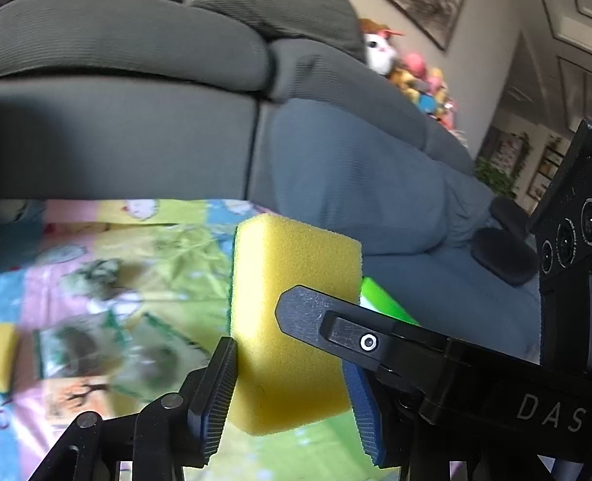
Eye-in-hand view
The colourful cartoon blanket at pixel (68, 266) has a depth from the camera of 14.3 in.
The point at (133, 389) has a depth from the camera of 8.3 in.
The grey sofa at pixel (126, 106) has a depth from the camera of 19.5 in.
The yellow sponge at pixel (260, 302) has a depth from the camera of 4.2 in.
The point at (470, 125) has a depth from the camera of 63.9 in.
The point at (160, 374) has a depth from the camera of 9.1 in.
